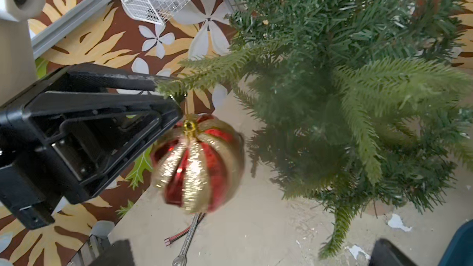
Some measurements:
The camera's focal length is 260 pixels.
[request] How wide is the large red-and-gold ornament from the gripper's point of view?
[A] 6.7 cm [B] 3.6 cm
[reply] A
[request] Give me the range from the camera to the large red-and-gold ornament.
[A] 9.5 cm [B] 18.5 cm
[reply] B
